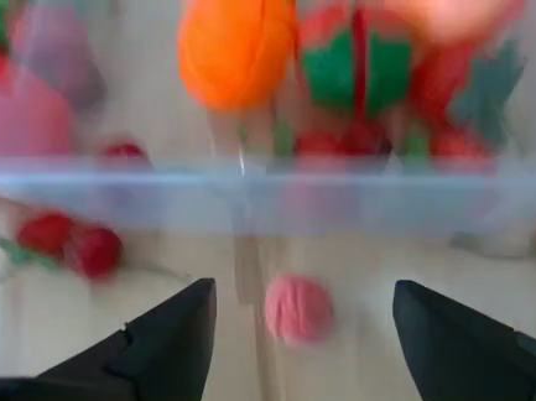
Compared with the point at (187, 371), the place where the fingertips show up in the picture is higher.
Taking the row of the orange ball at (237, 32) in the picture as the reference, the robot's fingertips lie below it.
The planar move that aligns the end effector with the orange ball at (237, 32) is 2 centimeters to the left and 7 centimeters up.
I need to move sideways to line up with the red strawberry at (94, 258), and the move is 8 centimeters to the left.
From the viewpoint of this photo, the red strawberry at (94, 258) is 16 centimeters away.
